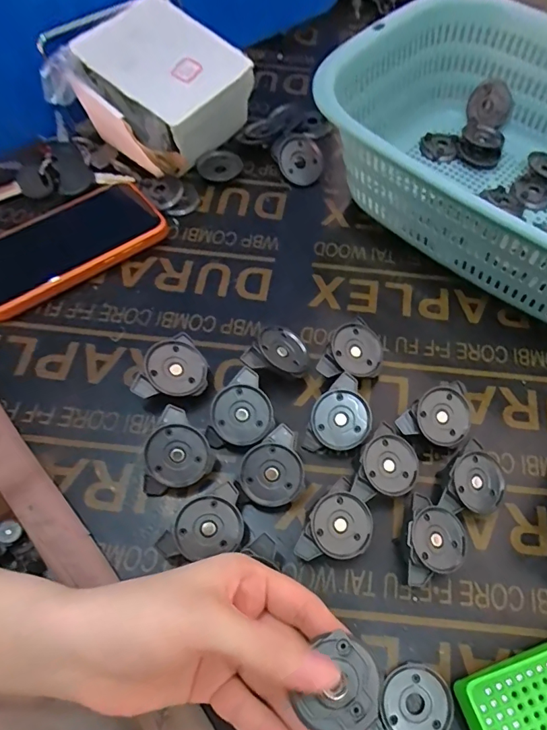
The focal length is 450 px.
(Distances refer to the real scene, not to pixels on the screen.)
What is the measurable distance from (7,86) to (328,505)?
376mm

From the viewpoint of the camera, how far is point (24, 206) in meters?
0.500

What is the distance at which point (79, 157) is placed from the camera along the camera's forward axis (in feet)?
1.700

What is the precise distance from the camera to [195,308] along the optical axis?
0.415 m

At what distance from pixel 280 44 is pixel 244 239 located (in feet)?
1.041

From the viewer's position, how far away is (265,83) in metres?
0.595

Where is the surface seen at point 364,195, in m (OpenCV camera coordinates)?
(0.087, -0.142, 0.439)

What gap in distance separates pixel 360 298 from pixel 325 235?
0.080 meters

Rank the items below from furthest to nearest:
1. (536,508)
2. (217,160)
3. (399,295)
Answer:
(217,160) > (399,295) > (536,508)

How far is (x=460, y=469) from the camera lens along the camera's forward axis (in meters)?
0.282

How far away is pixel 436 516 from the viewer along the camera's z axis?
26.9cm

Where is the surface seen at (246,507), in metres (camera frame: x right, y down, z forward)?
(-0.018, 0.103, 0.306)

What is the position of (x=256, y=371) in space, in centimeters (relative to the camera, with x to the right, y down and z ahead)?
(-1.0, 1.0, 34.1)

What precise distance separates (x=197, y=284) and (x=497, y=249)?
24.7 centimetres

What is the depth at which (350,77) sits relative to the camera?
1.447 feet

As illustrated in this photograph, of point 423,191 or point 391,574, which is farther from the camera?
point 423,191

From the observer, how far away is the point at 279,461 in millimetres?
299

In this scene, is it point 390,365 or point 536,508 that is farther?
point 390,365

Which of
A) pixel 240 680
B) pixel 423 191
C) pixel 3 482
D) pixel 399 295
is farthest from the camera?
pixel 399 295

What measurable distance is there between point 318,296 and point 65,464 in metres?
0.240

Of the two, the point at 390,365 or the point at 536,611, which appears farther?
the point at 390,365

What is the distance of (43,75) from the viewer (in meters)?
0.481

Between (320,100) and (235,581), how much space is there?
0.365 metres
